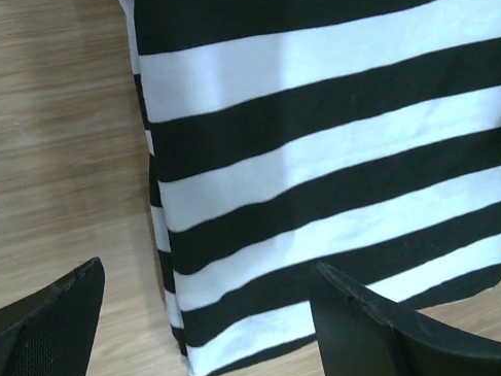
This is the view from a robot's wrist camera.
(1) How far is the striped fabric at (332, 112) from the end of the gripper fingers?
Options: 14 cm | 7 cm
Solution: 7 cm
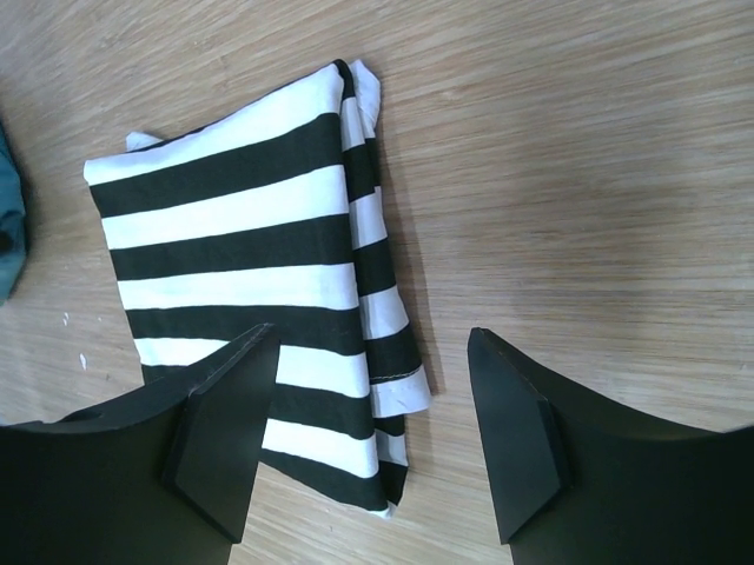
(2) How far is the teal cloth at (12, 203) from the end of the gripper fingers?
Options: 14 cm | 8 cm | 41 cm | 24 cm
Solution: 41 cm
